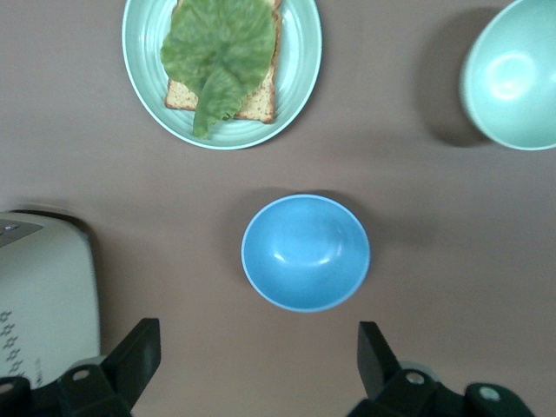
**Question:** In this view, are the fingertips located to the right of the plate at (145, 26)? (Y/N)
**Answer:** Y

**Question:** quick one: in the image, would the blue bowl at (306, 248) go down or up to get to the plate at (145, 26)?
**Answer:** up

**Question:** Judging by the photo, are the gripper fingertips left of the blue bowl at (306, 248) or right of it?
**Answer:** left

